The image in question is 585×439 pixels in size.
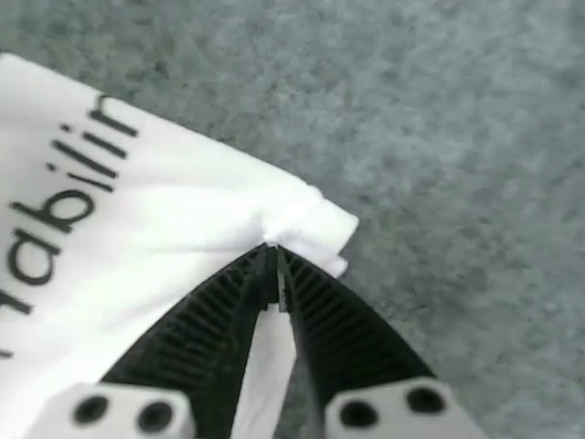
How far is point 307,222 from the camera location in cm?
12.4

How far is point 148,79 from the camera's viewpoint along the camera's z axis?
11.0 centimetres

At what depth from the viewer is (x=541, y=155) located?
0.12 metres

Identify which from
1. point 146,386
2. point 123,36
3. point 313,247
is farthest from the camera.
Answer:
point 313,247

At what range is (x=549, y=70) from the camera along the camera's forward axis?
0.360 feet

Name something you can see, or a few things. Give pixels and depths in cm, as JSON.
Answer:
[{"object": "white shirt", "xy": [137, 229], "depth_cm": 12.2}]

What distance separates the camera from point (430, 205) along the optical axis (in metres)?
0.12

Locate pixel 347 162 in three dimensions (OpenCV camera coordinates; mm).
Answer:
(17, -15, 118)

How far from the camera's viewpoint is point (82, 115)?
0.368 ft

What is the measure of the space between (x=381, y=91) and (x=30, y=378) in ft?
0.46

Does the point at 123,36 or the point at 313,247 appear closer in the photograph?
the point at 123,36

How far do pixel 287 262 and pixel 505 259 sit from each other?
68 mm

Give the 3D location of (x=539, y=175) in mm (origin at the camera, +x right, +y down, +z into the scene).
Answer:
(72, -11, 120)

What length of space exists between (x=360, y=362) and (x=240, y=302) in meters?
0.03

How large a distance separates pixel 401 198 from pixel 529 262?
0.154 ft

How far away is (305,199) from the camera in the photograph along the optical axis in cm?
12.2

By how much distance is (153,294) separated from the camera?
0.415ft
